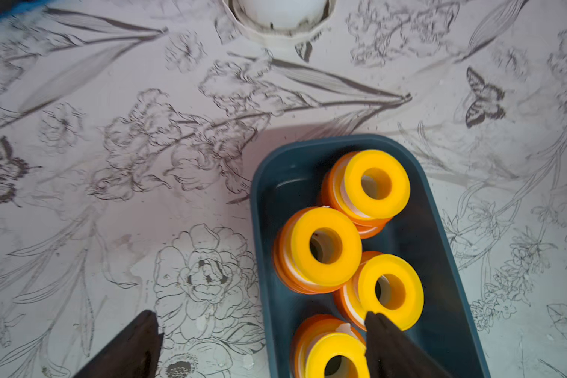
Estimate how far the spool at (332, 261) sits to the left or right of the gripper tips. right 5.8 cm
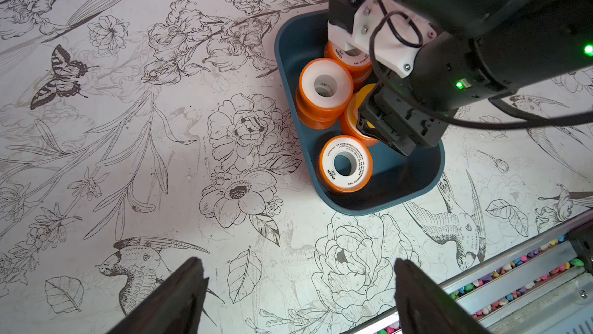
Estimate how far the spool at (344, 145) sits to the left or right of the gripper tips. right 5.6 cm
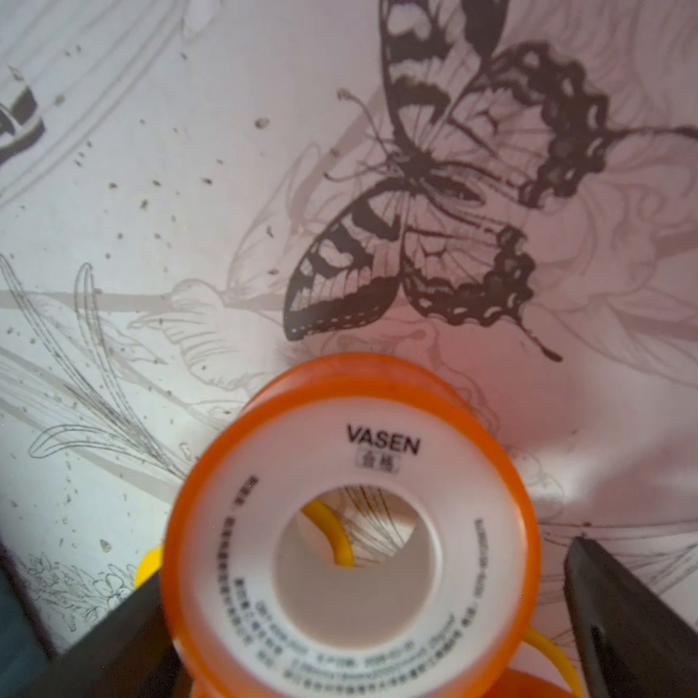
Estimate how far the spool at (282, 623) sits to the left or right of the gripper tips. left 2.1 cm
